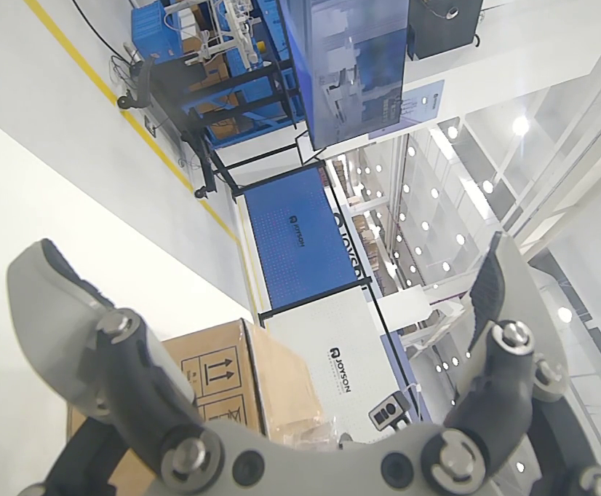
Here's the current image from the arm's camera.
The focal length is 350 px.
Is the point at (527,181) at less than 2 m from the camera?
Nope
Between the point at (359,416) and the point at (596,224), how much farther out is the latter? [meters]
Approx. 1.70 m
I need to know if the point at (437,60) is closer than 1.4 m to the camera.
Nope
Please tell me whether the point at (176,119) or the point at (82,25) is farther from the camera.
The point at (176,119)
